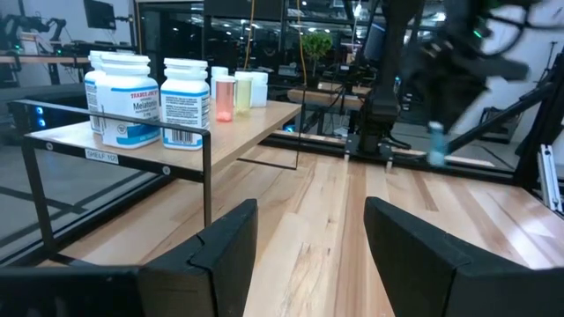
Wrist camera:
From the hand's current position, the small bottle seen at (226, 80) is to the left.
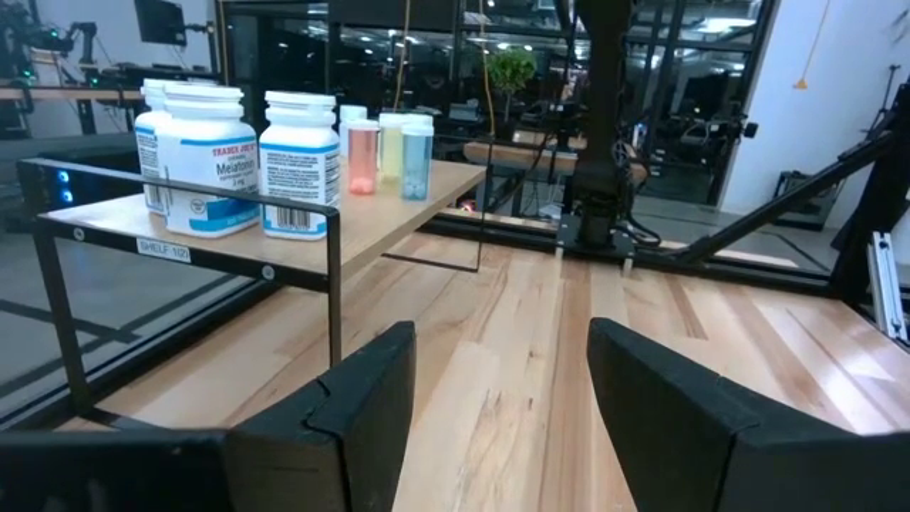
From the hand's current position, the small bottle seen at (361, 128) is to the left.
